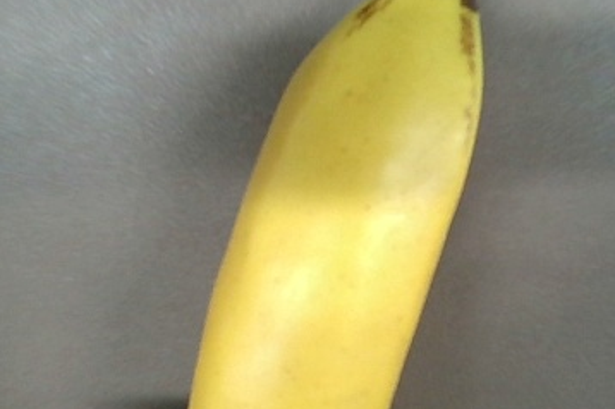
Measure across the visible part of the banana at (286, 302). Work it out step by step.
Physical size ≈ 3.8 cm
Edges: (215, 286), (413, 332)
Size in the image = √((413 - 215)² + (332 - 286)²) = 203 px
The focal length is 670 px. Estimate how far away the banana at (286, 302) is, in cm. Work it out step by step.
Depth = focal length · physical size / size in the image = 670 · 3.8 / 203 = 12.5 cm
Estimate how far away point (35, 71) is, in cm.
14.6
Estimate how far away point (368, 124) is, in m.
0.114
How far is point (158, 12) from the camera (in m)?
0.143
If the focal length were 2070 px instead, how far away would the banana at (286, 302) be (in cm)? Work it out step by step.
Depth = focal length · physical size / size in the image = 2070 · 3.8 / 203 = 38.7 cm
